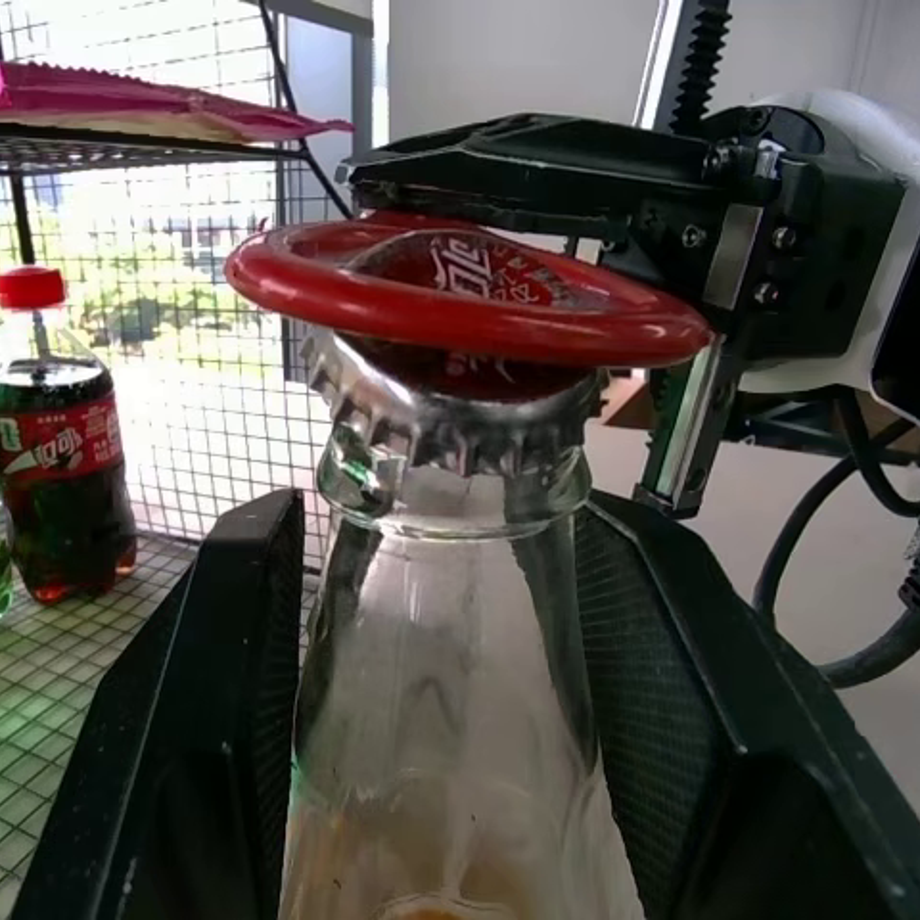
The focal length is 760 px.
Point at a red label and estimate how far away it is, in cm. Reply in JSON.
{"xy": [71, 441], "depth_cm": 33.4}
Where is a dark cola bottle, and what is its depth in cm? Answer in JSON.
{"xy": [50, 401], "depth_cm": 32.7}
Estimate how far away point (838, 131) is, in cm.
14.1
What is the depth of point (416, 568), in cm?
7.9
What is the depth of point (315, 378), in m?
0.08
